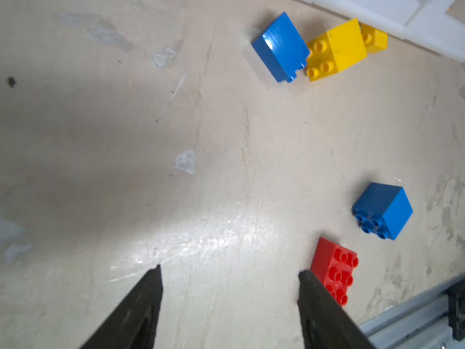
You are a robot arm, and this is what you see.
Prompt: To drag the blue brick at pixel <381, 210> toward the centre of the photo, which way should it be pulled, right or left?
Response: Left

Prompt: Would the yellow brick at pixel <338, 50> mostly fit inside a crop of the image's right half?
Response: Yes

Prompt: If you rotated this photo by 180 degrees, would the yellow brick at pixel <338, 50> be the lower of the two, compared with the blue brick at pixel <381, 210>?
Response: Yes

